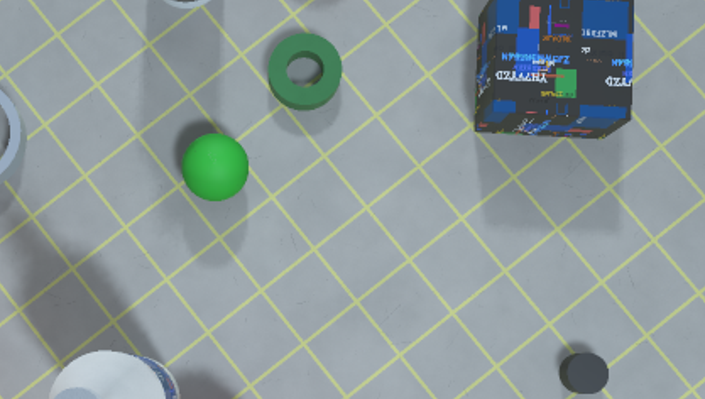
Find the distance between the ball @ <215, 168> and the camera. [cm] 80.4cm
Need depth of point <318, 95> from the camera. [cm] 86.2cm
How far into the scene is point <142, 350>, counting from the camera, in cm? 82.7cm
is point <592, 32> further away than 200cm from cam No
depth of point <587, 354>
[cm] 84.4cm
